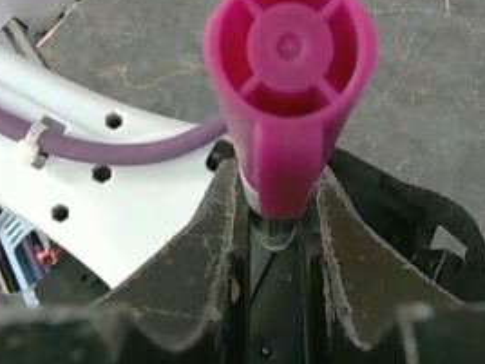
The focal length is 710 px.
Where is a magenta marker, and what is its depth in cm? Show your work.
Location: (288, 40)
Opposite edges: (205, 47), (346, 117)
Size in the image = √((346 - 205)² + (117 - 47)²) = 157 px
Physical size ≈ 1.4 cm
Depth = focal length · physical size / size in the image = 710 · 1.4 / 157 = 6.3 cm
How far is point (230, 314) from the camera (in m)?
0.082
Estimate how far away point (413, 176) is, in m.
0.502
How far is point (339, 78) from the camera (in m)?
0.062
